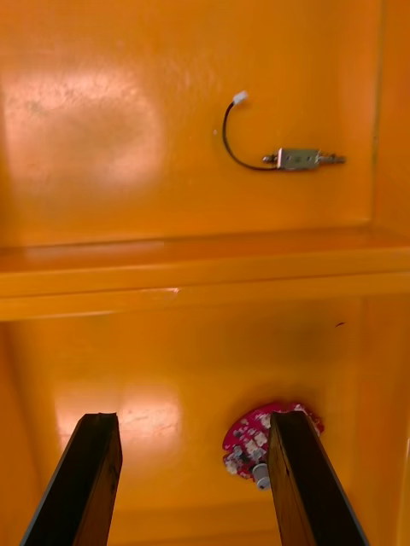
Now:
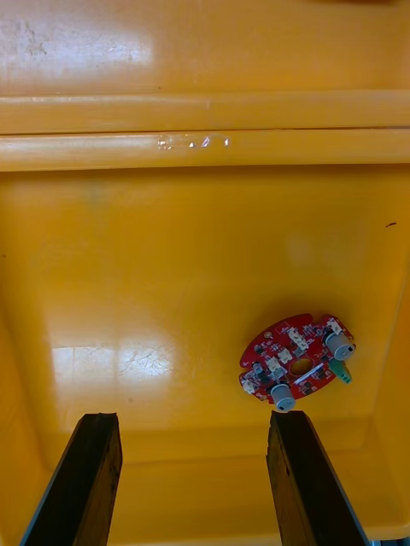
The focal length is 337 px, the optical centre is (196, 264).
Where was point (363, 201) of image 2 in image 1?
[314, 308]
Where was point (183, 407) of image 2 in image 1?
[176, 487]
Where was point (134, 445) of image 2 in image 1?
[133, 525]
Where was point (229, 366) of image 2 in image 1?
[214, 448]
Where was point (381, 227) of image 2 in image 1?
[332, 327]
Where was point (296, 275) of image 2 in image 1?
[265, 368]
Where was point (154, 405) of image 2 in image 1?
[150, 486]
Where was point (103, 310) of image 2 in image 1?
[105, 404]
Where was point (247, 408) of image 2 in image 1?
[234, 486]
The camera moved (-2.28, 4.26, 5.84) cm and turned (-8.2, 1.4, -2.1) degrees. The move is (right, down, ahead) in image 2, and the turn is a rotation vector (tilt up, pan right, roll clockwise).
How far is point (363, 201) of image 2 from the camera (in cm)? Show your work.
In image 1: (314, 308)
Lens distortion: small
With the camera's turn undone = (314, 308) rotated by (8.2, -1.4, 2.1) degrees = (303, 263)
Disparity in y = 263 - 201 = 62 px
Pixels from centre = 263 - 264 = -1 px
Depth = (focal length × move down - pixels from centre × move ahead) / disparity = (337 × 4.26 - (-1) × 5.84) / 62 = (1435.62 - (-5.84)) / 62 = 1441.46 / 62 = 23.2 cm
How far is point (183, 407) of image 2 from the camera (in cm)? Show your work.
In image 1: (176, 487)
Lens distortion: small
With the camera's turn undone = (176, 487) rotated by (8.2, -1.4, 2.1) degrees = (163, 423)
Disparity in x = 163 - 183 = -20 px
Pixels from centre = 163 - 196 = -33 px
Depth = (focal length × move right - pixels from centre × move ahead) / disparity = (337 × (-2.28) - (-33) × 5.84) / (-20) = (-768.36 - (-192.72)) / (-20) = -575.64 / (-20) = 28.8 cm
